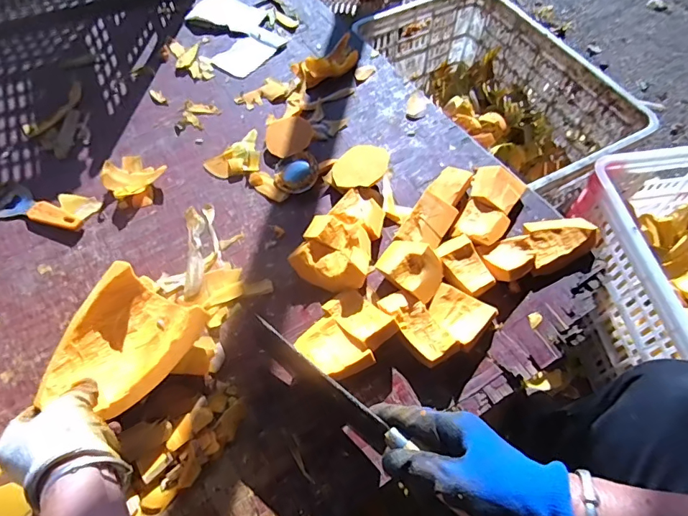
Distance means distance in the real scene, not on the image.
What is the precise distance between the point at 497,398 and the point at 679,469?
0.531 feet

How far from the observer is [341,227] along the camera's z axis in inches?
22.20

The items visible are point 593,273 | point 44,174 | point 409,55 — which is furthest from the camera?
point 409,55

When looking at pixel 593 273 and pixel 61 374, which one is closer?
pixel 61 374

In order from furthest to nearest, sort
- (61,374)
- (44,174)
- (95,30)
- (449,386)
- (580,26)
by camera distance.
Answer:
(580,26) → (95,30) → (44,174) → (449,386) → (61,374)

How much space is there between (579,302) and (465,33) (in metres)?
0.83

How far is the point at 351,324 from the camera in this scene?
0.51 meters

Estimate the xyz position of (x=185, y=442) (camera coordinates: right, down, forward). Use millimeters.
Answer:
(-158, 183, 452)

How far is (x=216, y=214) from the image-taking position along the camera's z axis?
0.61 meters

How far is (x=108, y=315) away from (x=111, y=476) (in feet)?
0.56

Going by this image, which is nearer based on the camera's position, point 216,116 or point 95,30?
point 216,116

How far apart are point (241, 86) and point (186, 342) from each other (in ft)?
1.54

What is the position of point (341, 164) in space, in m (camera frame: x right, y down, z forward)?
(-0.003, -0.130, 0.632)

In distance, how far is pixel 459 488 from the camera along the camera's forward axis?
324mm

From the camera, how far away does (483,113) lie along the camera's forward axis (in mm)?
1033

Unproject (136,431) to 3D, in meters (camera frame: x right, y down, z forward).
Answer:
(-0.213, 0.178, 0.467)

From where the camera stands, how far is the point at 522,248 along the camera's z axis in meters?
0.55

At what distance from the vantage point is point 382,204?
61.2 centimetres

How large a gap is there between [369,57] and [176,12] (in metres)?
0.39

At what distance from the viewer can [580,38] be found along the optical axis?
139.9 cm

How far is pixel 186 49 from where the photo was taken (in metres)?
0.80

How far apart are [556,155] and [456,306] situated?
66.1 cm
